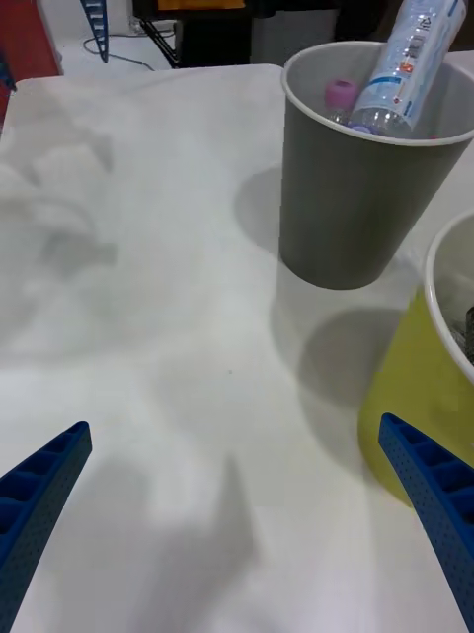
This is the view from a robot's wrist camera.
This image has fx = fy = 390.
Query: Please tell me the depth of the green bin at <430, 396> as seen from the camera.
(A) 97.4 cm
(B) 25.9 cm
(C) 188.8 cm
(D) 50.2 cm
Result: B
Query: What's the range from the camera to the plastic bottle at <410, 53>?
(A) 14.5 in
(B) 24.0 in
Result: A
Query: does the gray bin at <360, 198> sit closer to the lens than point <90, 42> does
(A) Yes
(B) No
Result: A
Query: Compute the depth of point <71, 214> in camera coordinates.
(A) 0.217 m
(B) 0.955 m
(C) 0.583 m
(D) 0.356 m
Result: C
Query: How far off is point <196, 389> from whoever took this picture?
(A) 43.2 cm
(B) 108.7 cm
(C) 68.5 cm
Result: A
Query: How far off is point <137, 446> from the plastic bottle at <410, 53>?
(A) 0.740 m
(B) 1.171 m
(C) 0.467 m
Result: C
